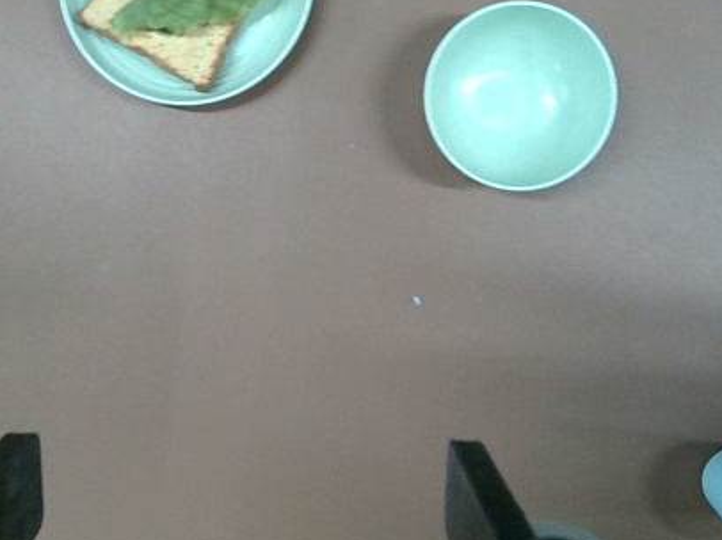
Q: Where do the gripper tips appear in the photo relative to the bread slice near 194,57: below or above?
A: below
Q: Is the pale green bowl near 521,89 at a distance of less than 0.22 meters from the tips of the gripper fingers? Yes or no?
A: no
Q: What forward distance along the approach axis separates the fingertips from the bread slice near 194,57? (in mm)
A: 380
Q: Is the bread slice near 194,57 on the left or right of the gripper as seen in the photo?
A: left
